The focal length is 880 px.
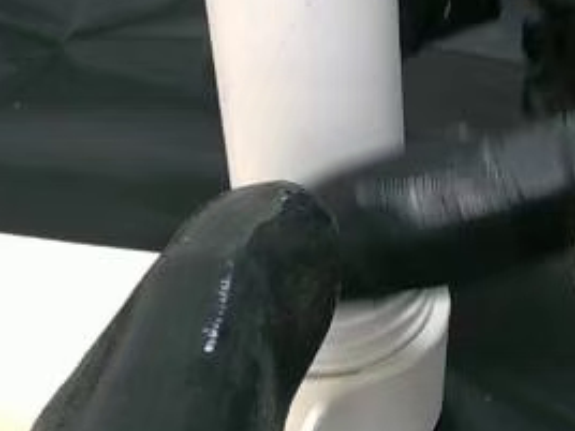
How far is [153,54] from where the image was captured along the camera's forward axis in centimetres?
39.9

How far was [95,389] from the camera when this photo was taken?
0.066m

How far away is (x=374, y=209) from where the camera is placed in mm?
138

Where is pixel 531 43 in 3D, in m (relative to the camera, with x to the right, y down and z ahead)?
(0.047, -0.033, 0.163)

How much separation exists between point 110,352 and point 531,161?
0.087 metres

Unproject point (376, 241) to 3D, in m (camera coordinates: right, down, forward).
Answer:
(0.014, 0.004, 0.138)

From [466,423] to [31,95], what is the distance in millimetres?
245

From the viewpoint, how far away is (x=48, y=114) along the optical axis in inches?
14.28

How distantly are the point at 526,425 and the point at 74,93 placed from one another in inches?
9.53

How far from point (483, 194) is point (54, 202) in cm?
20.8

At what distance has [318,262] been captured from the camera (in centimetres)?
9.7

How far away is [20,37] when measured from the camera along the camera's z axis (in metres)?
0.427

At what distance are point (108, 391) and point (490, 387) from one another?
175 mm

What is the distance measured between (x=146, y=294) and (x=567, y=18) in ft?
0.345

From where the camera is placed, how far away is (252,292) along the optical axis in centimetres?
7.4

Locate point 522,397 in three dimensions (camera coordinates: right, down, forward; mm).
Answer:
(60, 46, 220)

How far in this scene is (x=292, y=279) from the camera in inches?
3.43

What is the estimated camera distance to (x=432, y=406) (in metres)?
0.199
